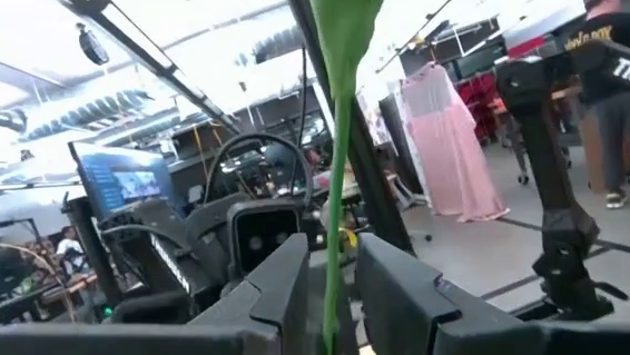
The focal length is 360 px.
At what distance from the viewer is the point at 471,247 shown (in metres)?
3.054

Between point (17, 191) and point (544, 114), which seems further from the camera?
point (17, 191)

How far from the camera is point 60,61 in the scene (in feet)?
11.649

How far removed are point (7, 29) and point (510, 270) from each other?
4.349 metres

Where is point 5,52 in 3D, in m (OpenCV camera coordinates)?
(-2.775, -1.116, 3.149)

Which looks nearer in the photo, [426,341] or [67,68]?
[426,341]

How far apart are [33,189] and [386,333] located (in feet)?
18.708

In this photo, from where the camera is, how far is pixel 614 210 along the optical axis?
278.6 centimetres

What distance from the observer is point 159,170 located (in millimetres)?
1559

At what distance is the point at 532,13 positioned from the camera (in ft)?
16.072

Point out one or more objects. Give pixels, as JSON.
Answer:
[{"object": "person", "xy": [613, 87]}]

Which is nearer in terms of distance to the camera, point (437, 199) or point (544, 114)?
point (544, 114)

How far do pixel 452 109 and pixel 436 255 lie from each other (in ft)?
4.752

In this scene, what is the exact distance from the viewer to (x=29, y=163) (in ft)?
14.472

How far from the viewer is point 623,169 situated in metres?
2.918

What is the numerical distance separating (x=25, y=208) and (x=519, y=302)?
5320 mm

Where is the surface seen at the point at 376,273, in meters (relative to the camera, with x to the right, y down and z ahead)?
(0.015, 0.024, 0.088)

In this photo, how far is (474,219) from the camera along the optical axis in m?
3.656
